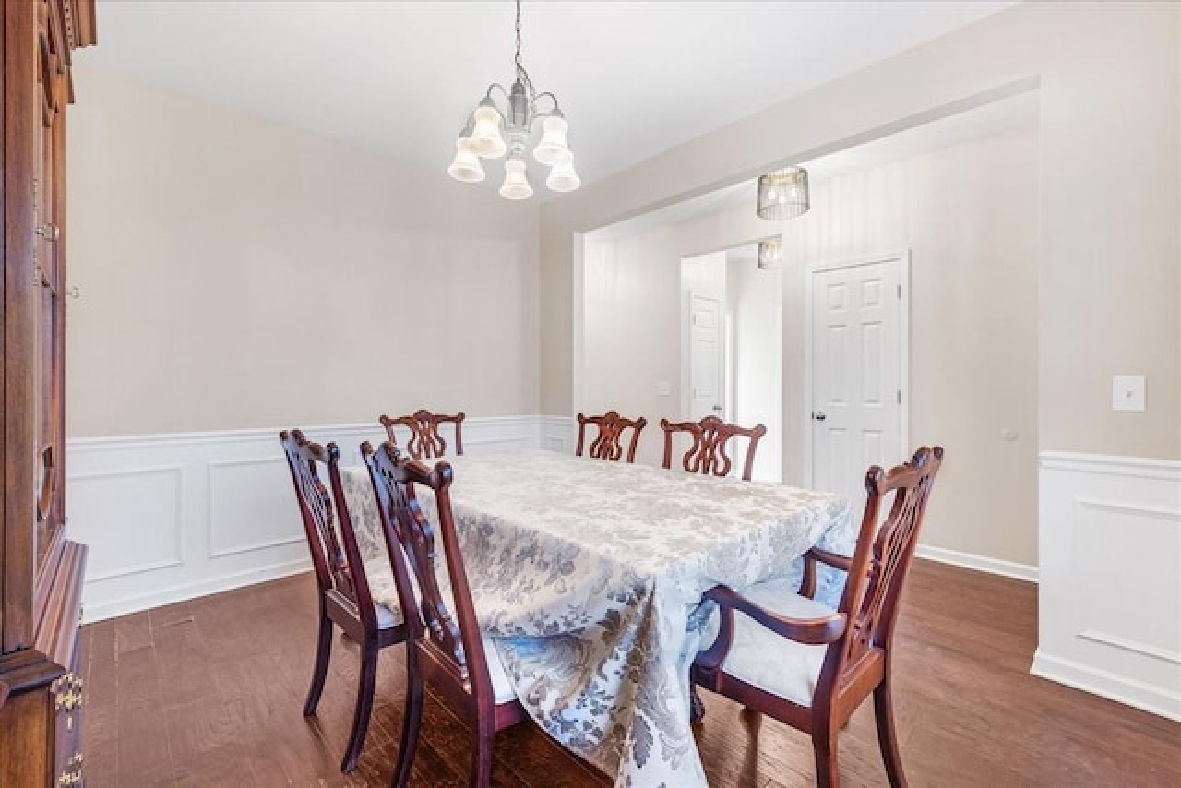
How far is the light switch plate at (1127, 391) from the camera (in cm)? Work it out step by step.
Edge pixels: (1129, 374), (1129, 412)
Physical size: about 13.2 cm
Size in pixels = 412 - 374 = 38 px
Focal length: about 560 px
Distance = focal length * physical size / size in pixels = 560 * 13.2 / 38 = 194.5 cm
